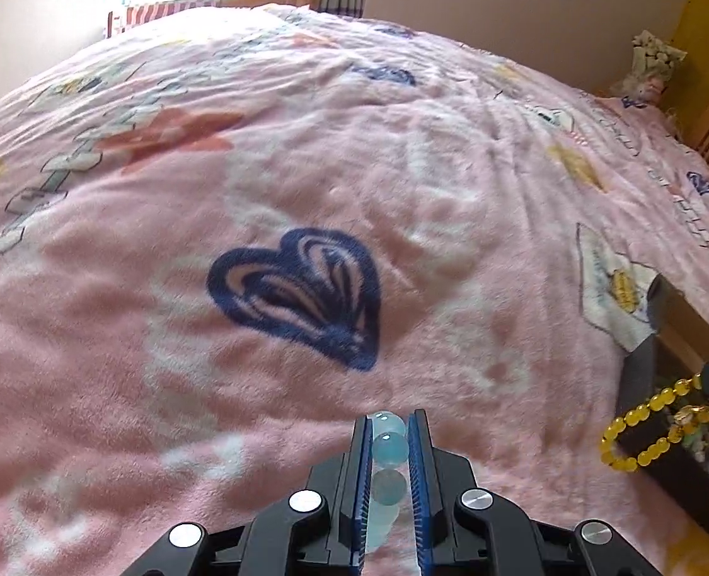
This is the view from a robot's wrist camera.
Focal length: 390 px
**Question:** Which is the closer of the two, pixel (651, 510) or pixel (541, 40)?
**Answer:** pixel (651, 510)

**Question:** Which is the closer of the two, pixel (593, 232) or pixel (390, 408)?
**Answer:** pixel (390, 408)

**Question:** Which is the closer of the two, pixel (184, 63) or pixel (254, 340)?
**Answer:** pixel (254, 340)

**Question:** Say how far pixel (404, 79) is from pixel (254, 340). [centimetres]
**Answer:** 60.9 cm

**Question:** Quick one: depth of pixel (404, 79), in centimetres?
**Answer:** 64.4 cm

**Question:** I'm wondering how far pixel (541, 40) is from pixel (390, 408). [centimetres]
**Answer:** 188.9 cm

